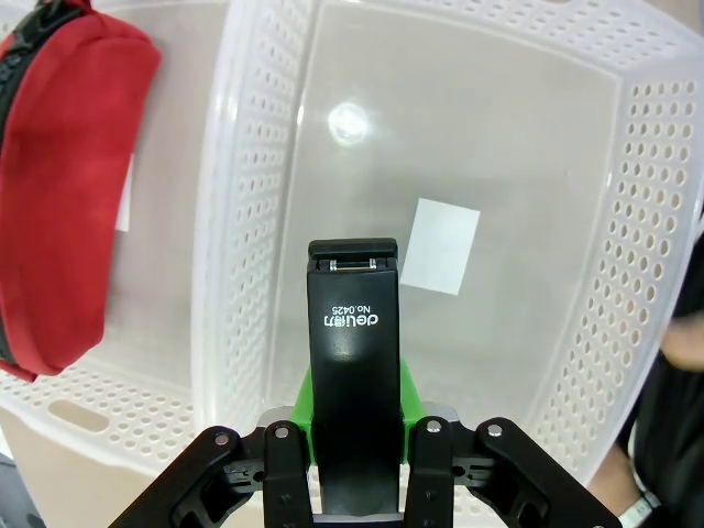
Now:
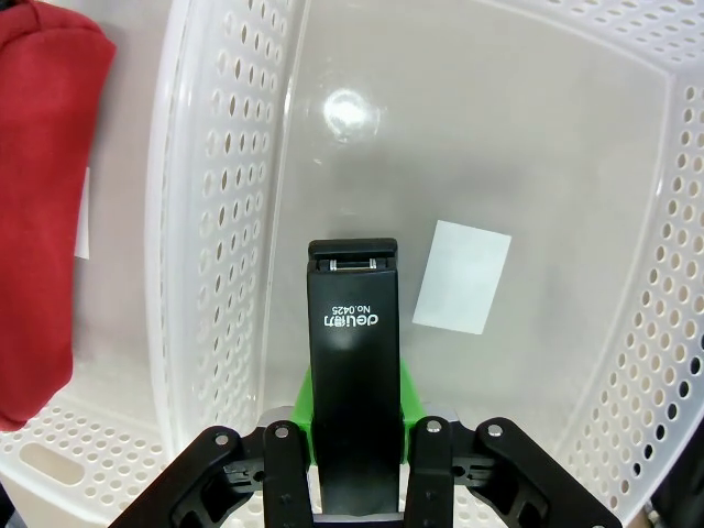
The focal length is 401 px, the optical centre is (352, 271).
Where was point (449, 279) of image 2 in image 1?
[429, 248]
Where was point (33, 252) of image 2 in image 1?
[84, 220]
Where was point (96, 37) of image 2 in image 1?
[147, 47]
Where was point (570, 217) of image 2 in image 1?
[530, 197]
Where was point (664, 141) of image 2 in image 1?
[614, 132]
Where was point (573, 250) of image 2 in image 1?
[535, 224]
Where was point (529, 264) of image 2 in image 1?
[497, 236]
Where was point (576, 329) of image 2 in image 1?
[542, 294]
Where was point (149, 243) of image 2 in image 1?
[199, 197]
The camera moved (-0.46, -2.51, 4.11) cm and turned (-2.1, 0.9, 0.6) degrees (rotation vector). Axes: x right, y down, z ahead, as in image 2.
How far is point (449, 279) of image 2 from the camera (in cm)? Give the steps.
In image 1: (429, 248)
Lens distortion: small
Without the rotation = (429, 248) rotated by (2.1, -0.9, -0.6) degrees = (422, 233)
Disparity in y = 233 - 279 = -46 px
Pixels from centre = 233 - 271 = -38 px
Depth = (focal length * move down - pixels from centre * move ahead) / disparity = (401 * (-2.51) - (-38) * 4.11) / (-46) = (-1006.51 - (-156.18)) / (-46) = -850.33 / (-46) = 18.5 cm
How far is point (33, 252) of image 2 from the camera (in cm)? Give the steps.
In image 1: (84, 220)
Lens distortion: too large to triangulate
Depth ~ 14.5 cm
